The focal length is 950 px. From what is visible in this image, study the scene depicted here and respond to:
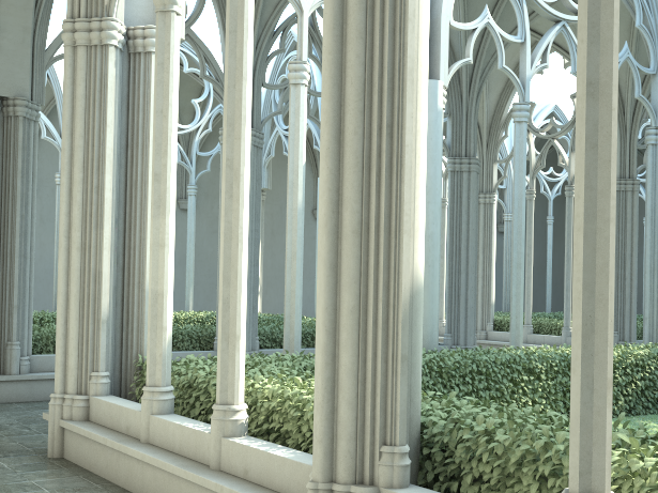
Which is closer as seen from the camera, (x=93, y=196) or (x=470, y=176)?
(x=93, y=196)

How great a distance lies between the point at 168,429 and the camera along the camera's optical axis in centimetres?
732

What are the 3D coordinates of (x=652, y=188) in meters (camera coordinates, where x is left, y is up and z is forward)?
(-4.72, 0.85, 13.56)

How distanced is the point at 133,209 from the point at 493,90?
15722 millimetres

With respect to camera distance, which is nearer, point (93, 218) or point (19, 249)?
point (93, 218)

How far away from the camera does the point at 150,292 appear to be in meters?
7.74

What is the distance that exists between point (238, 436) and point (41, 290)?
20777 millimetres

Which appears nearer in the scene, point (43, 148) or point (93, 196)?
point (93, 196)

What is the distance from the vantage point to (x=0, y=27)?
42.9 feet

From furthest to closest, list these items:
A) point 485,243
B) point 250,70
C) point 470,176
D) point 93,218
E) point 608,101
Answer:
point 485,243 > point 470,176 > point 93,218 > point 250,70 > point 608,101

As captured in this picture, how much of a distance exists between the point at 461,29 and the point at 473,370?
167 inches

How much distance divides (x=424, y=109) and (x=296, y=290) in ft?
16.9

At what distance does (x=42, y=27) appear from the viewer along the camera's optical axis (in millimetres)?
13586

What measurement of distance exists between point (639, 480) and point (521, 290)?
813 cm

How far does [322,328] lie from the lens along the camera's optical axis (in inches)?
201

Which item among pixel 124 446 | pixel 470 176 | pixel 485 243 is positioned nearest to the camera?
pixel 124 446

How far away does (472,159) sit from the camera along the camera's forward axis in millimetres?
17399

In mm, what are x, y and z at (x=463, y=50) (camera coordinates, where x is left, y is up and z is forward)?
(-2451, 3556, 17185)

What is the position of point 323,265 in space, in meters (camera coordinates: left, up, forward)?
(0.03, -0.10, 5.12)

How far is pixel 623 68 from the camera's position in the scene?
19.6m

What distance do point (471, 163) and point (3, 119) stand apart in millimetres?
8156

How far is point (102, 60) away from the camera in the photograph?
356 inches

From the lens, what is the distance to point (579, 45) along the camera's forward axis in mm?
3906
